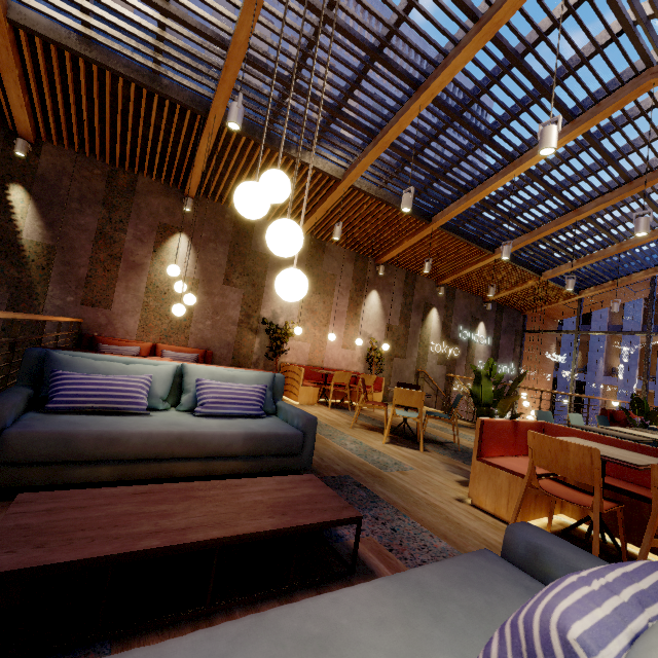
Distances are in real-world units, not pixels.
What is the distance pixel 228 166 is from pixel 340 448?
5902 mm

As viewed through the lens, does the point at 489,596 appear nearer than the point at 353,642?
No

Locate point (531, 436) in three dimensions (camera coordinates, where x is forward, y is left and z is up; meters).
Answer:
(2.46, -1.51, -0.80)

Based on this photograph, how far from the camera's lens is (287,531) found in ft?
5.32

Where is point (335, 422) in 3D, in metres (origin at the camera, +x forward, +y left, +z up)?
(5.95, -0.12, -1.68)

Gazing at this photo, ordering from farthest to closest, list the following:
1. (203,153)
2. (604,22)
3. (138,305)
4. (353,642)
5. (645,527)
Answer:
(138,305) > (203,153) > (604,22) > (645,527) > (353,642)

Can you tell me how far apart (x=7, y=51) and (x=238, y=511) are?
673cm

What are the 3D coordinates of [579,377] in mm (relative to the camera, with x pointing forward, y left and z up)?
(26469, -20141, -3929)

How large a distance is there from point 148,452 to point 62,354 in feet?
4.04

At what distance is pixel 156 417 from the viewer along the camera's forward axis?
2.71 meters

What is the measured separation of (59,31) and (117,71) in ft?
2.35

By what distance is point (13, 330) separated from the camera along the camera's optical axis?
2785 millimetres

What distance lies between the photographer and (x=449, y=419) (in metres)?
5.30

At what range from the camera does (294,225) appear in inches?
65.7

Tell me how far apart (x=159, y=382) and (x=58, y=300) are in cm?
474

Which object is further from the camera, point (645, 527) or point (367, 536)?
point (645, 527)

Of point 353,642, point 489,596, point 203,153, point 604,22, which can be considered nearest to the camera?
point 353,642

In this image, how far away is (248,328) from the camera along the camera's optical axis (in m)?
7.91

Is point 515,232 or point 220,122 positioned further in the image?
point 515,232

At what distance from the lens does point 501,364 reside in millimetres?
13289

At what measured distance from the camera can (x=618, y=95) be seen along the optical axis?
519 centimetres

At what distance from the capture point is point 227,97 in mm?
5086

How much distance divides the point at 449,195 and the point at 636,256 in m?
7.08
